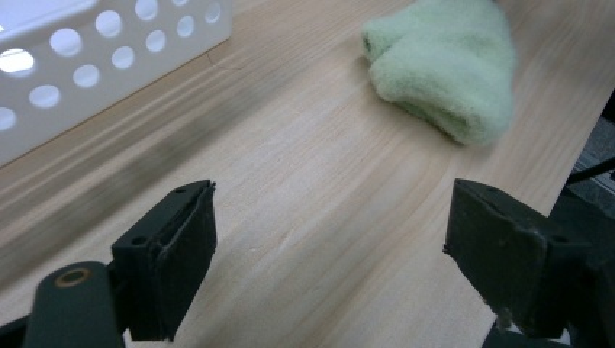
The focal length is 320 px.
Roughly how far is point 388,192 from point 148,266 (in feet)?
0.347

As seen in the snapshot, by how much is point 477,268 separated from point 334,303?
0.055 metres

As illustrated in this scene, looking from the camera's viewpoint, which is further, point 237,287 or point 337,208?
point 337,208

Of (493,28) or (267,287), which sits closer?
(267,287)

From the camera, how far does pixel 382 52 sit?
16.7 cm

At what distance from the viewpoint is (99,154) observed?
0.415 ft

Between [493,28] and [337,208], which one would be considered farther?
[493,28]

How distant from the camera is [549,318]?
0.063 meters

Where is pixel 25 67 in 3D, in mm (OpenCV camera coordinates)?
(-88, -33, 98)

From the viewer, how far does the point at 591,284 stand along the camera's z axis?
0.059 meters

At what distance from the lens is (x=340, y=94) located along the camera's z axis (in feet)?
0.537

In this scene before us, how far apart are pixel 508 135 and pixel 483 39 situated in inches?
2.14

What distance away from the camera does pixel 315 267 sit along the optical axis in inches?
4.76

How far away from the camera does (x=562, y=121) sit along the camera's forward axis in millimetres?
185

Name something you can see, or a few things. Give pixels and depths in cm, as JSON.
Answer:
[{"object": "white perforated basket", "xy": [109, 44], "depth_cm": 11.4}]

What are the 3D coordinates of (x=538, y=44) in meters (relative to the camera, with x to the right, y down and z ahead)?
(0.162, -0.091, 0.218)

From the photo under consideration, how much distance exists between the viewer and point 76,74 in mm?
112

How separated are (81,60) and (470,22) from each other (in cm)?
19.2
